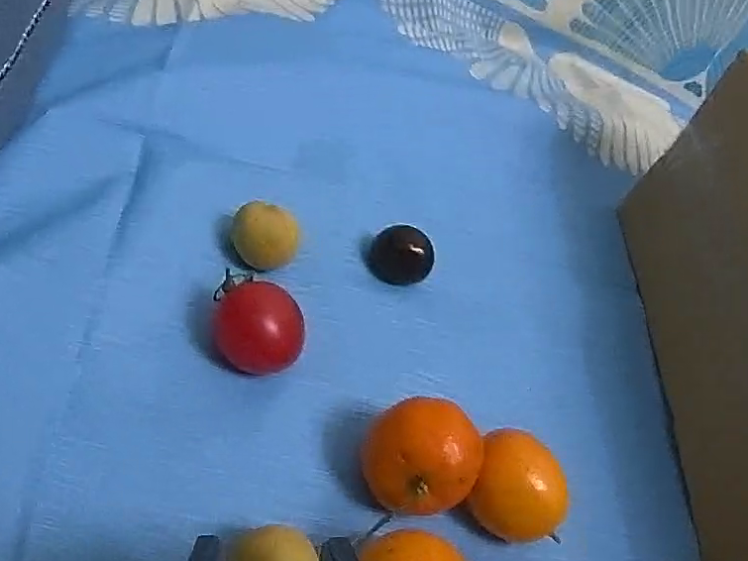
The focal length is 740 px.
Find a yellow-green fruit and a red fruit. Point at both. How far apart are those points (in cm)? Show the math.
Yellow-green fruit: at (267, 234), depth: about 27.4 cm
Red fruit: at (261, 328), depth: about 24.4 cm
Offset in the image plane: about 3.8 cm
Depth offset = 27.4 - 24.4 = 3.0 cm
Straight-line distance = sqrt(offset in the image plane^2 + depth offset^2) = sqrt(3.8^2 + 3.0^2) = 4.8 cm
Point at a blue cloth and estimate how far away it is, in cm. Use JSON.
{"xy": [62, 426], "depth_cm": 22.0}
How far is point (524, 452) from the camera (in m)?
0.240
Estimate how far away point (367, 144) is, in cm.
35.4
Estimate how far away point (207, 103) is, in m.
0.330
